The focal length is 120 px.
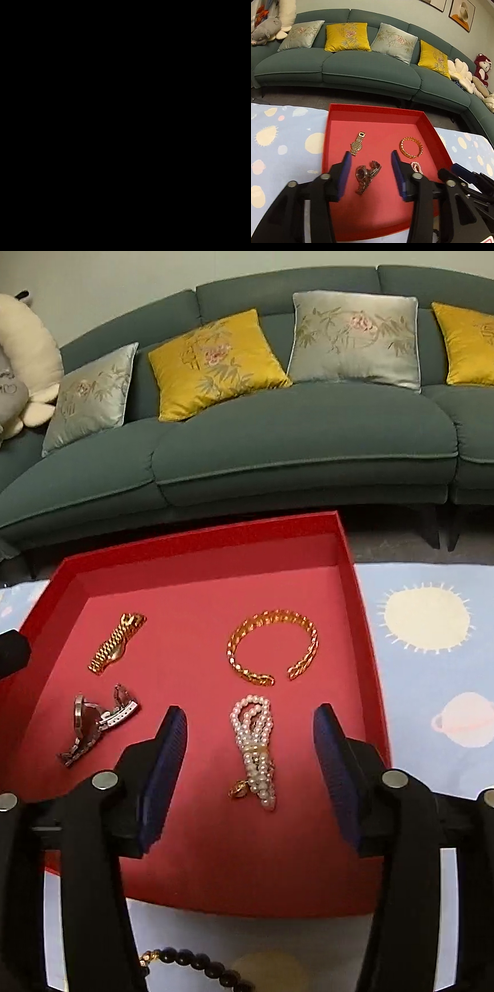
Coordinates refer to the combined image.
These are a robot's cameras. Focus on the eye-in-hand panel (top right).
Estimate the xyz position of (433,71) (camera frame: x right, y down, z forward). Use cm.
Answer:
(62.3, -51.6, 98.3)

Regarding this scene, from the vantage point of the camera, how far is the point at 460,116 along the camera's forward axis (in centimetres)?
118.7

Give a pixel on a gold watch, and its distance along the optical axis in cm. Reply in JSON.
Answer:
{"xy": [357, 143], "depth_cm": 22.6}

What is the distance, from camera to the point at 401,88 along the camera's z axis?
77.2cm

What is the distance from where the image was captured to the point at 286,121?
22.2 cm

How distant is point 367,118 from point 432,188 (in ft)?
0.74

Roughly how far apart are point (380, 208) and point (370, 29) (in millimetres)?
1384

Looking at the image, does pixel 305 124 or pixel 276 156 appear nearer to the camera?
pixel 276 156

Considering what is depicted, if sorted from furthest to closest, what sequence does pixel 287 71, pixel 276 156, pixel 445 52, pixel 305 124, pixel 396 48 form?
1. pixel 445 52
2. pixel 396 48
3. pixel 287 71
4. pixel 305 124
5. pixel 276 156

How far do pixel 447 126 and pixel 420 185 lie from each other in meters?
1.26

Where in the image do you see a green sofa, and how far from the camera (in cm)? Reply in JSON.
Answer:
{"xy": [352, 65], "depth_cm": 68.0}

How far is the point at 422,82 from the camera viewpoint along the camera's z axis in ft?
2.56

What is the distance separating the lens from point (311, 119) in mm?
248

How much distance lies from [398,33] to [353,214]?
1291mm

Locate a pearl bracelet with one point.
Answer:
(417, 167)

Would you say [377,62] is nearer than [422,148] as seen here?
No

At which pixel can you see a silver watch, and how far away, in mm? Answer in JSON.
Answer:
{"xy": [366, 176], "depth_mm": 173}

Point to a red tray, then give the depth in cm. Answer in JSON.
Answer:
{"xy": [333, 116], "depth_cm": 25.0}

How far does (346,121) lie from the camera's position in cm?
26.8

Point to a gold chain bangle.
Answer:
(411, 147)

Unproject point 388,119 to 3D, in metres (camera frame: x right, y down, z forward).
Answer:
(0.039, -0.005, 0.289)

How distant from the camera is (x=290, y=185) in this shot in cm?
5.9

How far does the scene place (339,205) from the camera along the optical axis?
13.9 cm
